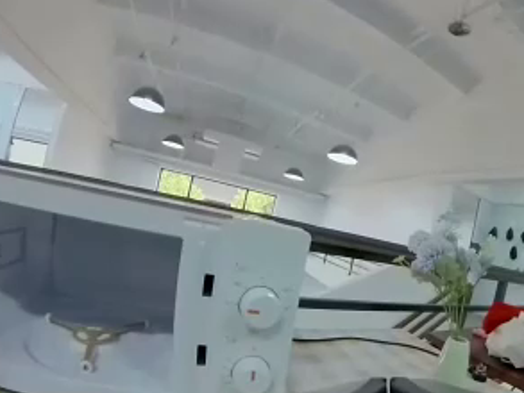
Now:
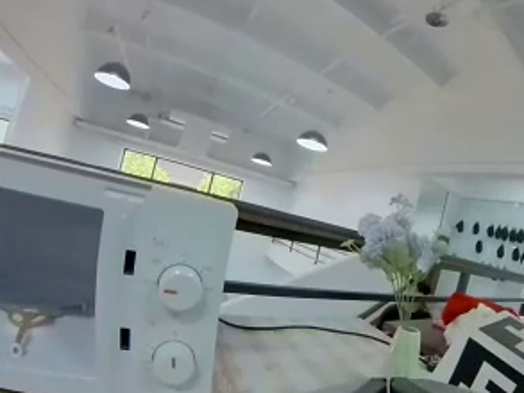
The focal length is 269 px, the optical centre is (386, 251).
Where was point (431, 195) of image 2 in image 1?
[463, 203]
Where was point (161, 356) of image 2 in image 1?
[241, 370]
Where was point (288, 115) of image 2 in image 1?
[318, 130]
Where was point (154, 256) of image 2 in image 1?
[236, 279]
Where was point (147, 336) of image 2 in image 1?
[227, 352]
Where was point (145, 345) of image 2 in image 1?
[225, 360]
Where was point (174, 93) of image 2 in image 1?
[206, 114]
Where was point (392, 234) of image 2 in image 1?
[443, 250]
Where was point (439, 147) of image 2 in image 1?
[468, 154]
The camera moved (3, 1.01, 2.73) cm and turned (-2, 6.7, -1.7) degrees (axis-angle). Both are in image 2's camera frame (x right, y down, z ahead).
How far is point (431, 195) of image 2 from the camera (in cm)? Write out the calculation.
Same point in image 1: (463, 203)
Lens distortion: small
Without the rotation = (463, 203) rotated by (2, -6.7, 1.7) degrees = (432, 196)
Parallax in x = 432 − 431 = 1 px, too small to triangulate
Depth by eye ≈ 509.0 cm
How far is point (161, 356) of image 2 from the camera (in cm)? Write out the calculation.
Same point in image 1: (241, 370)
Lens distortion: too large to triangulate
Depth by eye ≈ 19.6 cm
